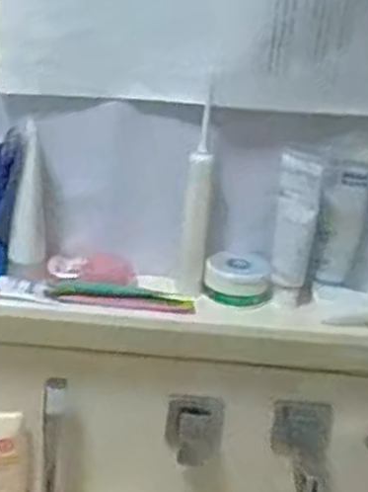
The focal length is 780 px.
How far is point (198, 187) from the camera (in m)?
0.78
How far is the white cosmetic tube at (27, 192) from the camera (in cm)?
79.9
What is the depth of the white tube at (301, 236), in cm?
78.5
